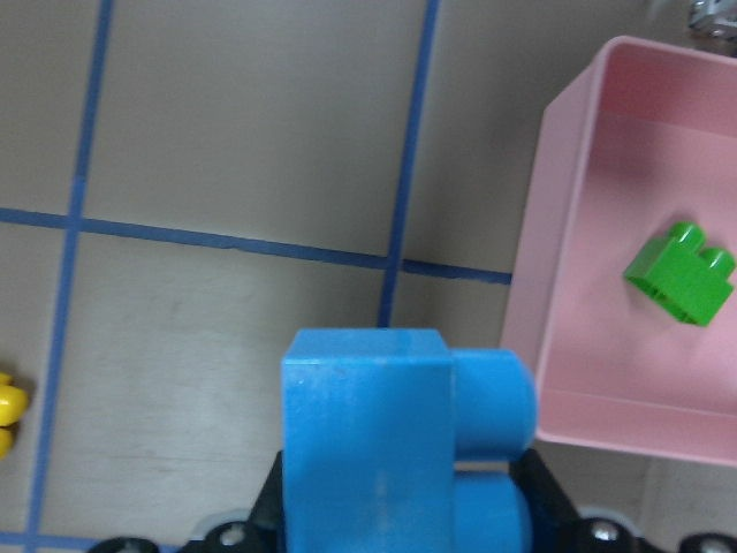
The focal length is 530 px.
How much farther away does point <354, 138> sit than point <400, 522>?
Roughly 28.9 centimetres.

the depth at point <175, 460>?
Roughly 40.4 centimetres.

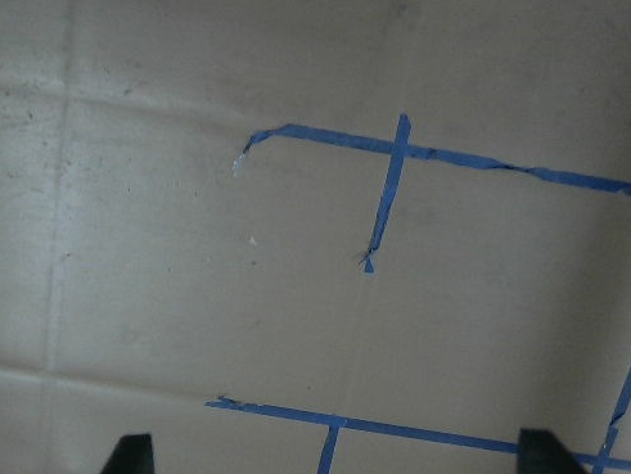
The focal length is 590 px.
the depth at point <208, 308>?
Roughly 48.4 centimetres.

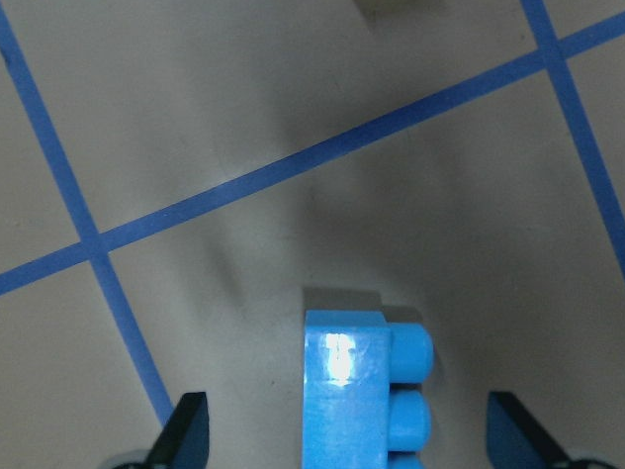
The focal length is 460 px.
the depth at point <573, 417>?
Roughly 22.0 centimetres.

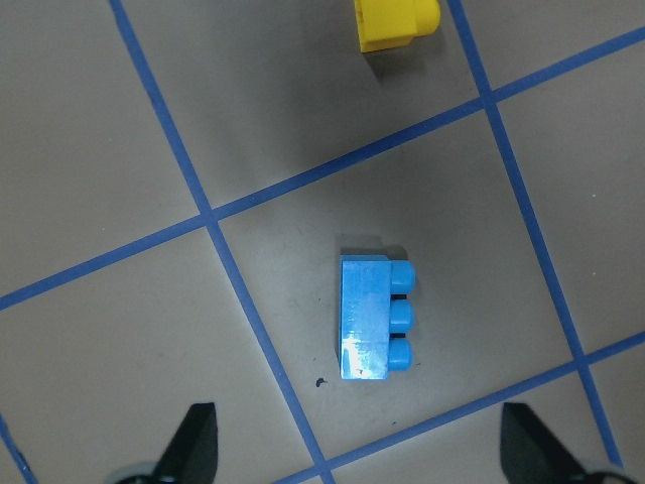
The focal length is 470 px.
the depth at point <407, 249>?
Roughly 37.1 centimetres.

